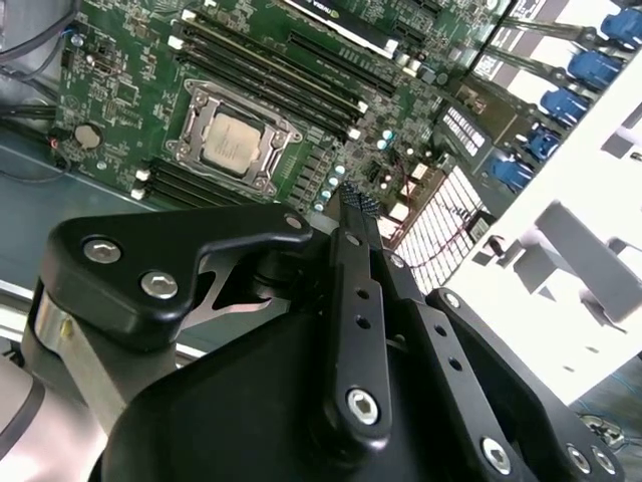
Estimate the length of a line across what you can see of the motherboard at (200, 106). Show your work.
Real span ≈ 31.3 cm
Opposite edges: (59, 106), (440, 106)
Span in pixels = 440 − 59 = 381 px
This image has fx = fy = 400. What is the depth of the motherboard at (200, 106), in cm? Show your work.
Distance = focal length × real span / span in pixels = 400 × 31.3 / 381 = 32.9 cm
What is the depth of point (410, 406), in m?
0.076
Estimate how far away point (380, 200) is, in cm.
36.2
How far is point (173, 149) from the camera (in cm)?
34.2
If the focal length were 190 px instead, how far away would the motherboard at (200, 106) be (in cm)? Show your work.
Distance = focal length × real span / span in pixels = 190 × 31.3 / 381 = 15.6 cm
